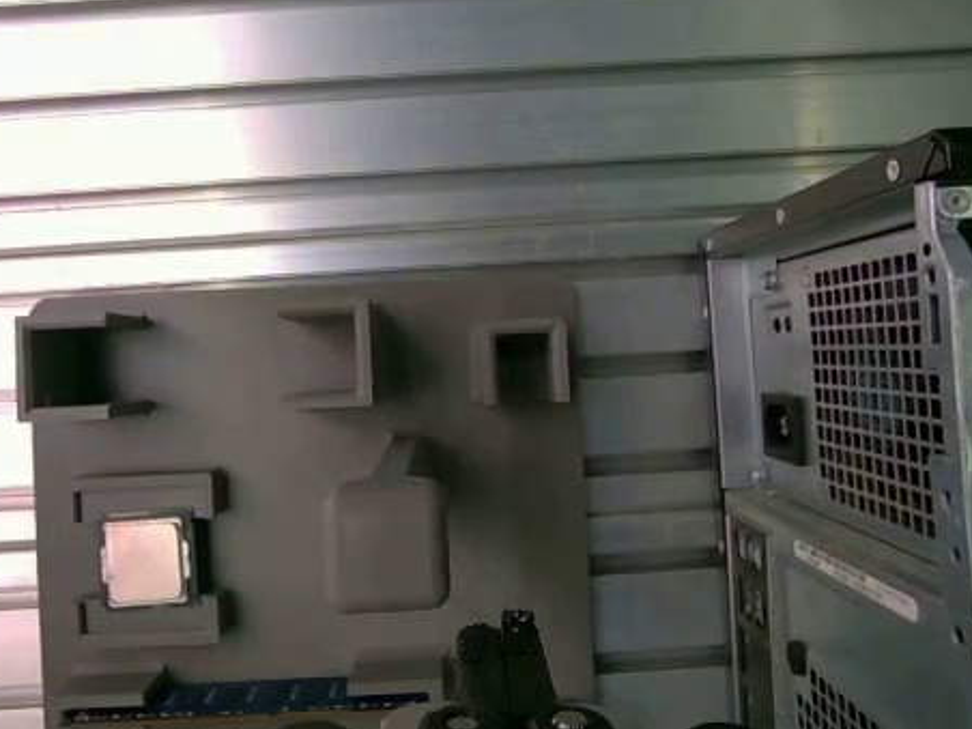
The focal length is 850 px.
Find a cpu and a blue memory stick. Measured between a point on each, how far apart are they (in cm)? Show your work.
Cpu: at (147, 562), depth ≈ 32.4 cm
Blue memory stick: at (280, 695), depth ≈ 32.1 cm
Difference in the image plane ≈ 7.2 cm
Depth difference = 32.4 - 32.1 = 0.3 cm
Straight-line distance = √(difference in the image plane² + depth difference²) = √(7.2² + 0.3²) = 7.2 cm
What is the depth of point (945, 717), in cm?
18.7
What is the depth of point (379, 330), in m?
0.329
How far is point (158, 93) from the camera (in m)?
0.350
